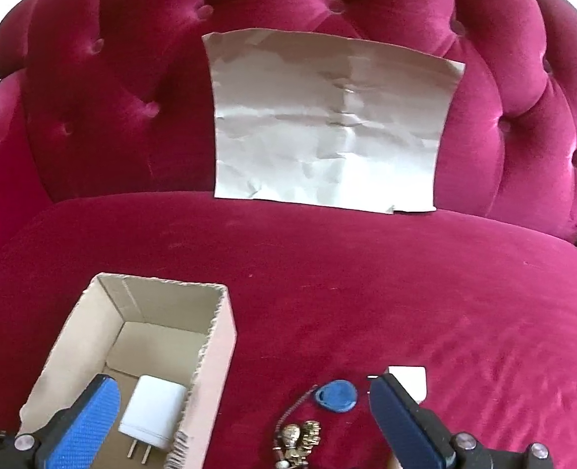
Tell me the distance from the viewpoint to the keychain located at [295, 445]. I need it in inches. Roughly 7.2 in.
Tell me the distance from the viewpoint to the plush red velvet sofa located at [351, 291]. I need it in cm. Around 29.4 cm.
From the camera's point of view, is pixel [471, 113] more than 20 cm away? yes
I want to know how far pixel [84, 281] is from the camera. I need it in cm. Depth: 30.3 cm.
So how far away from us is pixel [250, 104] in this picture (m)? Maybe 0.376 m.
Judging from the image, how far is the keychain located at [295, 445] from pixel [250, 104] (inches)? That's roughly 15.0 in.
